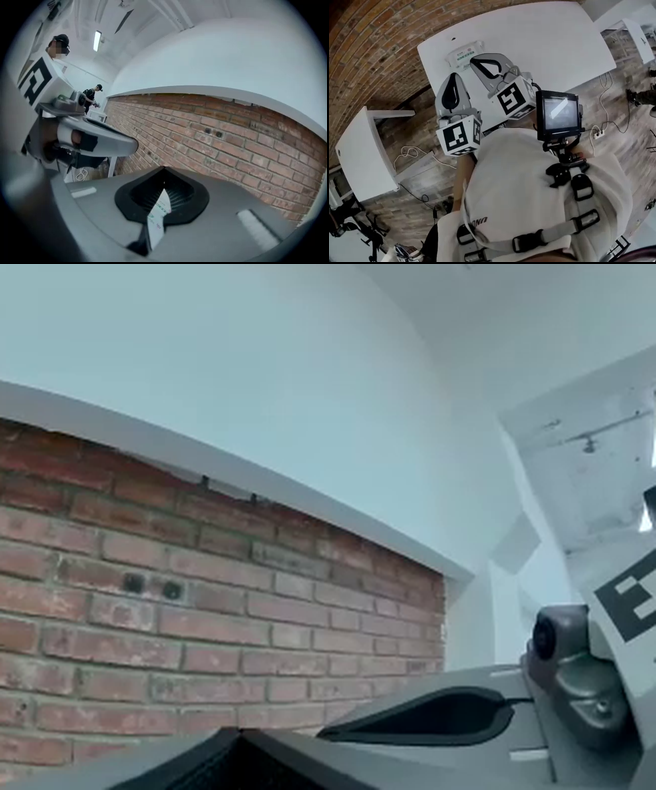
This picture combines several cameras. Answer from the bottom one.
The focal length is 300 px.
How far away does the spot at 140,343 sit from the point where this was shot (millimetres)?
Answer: 409 millimetres
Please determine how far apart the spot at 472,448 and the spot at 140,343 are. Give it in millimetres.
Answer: 1332 millimetres
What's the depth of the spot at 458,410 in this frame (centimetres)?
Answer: 148.6 centimetres
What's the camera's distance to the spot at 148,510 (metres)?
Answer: 0.469 metres
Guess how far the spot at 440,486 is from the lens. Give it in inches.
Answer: 41.6 inches
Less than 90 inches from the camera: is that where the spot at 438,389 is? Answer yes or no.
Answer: yes
